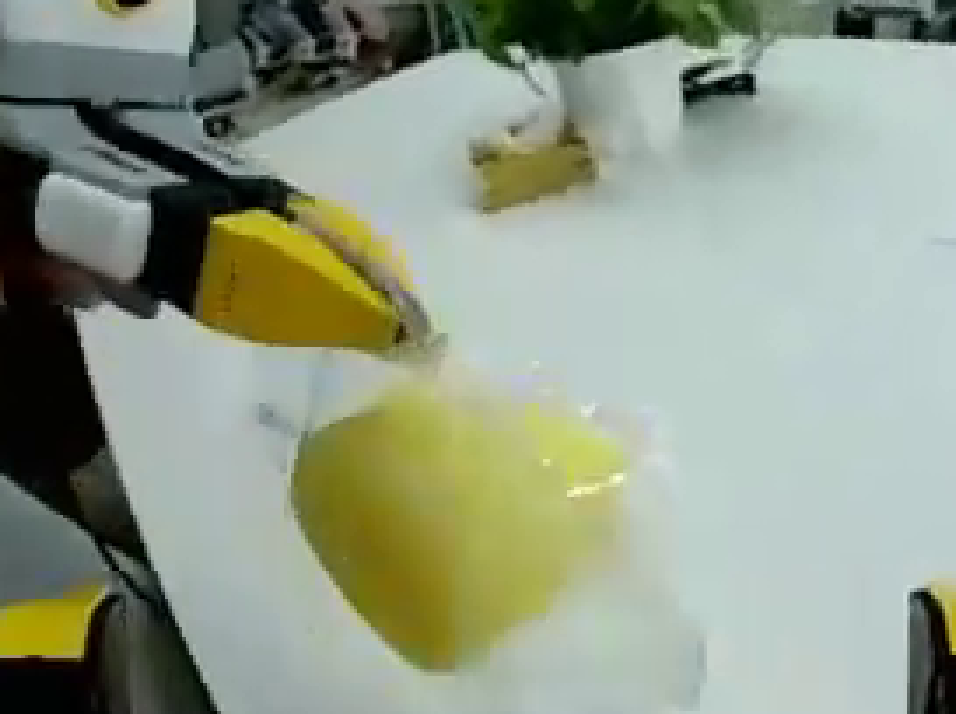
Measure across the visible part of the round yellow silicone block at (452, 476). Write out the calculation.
Actual span ≈ 6.3 cm
Edge pixels: (393, 390), (544, 610)
Apparent span = √((544 - 393)² + (610 - 390)²) = 267 px
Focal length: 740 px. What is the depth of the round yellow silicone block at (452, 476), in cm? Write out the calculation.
Depth = focal length × actual span / apparent span = 740 × 6.3 / 267 = 17.5 cm
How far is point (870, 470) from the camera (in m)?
0.343
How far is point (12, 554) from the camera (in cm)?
31.5
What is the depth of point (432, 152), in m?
1.122
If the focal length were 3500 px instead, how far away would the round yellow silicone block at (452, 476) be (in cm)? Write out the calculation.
Depth = focal length × actual span / apparent span = 3500 × 6.3 / 267 = 82.6 cm
